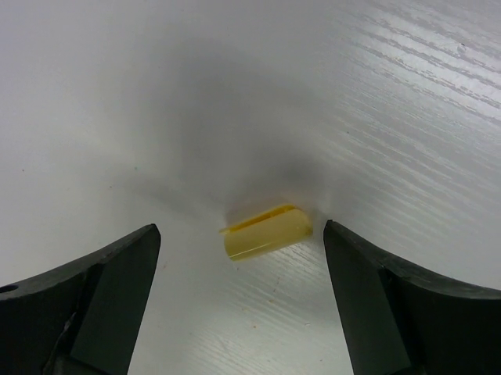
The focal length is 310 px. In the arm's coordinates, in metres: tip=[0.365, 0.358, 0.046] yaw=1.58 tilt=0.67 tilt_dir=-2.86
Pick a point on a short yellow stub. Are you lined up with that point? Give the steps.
Short yellow stub: at (284, 226)
Where the gripper would land if lowered vertically: (246, 222)
Error right in the image ≈ 0.020 m
Error up in the image ≈ 0.000 m
Image right, in the arm's axes = (cos(yaw), sin(yaw)) = (cos(1.58), sin(1.58)) = (-0.009, 1.000)
Image up, in the arm's axes = (-sin(yaw), cos(yaw)) = (-1.000, -0.009)
Move = error right × image right + error up × image up = 0.020 × (-0.009, 1.000) + 0.000 × (-1.000, -0.009) = (0.000, 0.020) m
Goal = tip + move = (0.365, 0.358) + (0.000, 0.020) = (0.365, 0.378) m
Distance to move = √(0.000² + 0.020²) = 0.02000 m
Lined up (within 0.02 m)? 0.02000 ≥ 0.02, so no
